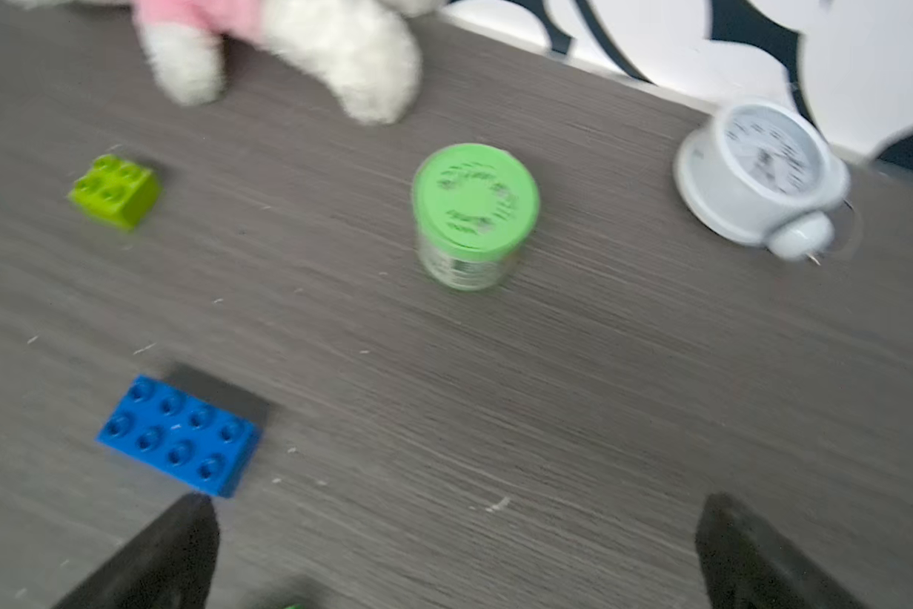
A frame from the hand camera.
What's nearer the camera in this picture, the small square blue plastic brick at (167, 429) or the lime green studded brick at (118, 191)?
small square blue plastic brick
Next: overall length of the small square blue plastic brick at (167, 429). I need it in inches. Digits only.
2.6
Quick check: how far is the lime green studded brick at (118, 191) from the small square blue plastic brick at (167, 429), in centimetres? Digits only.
13.8
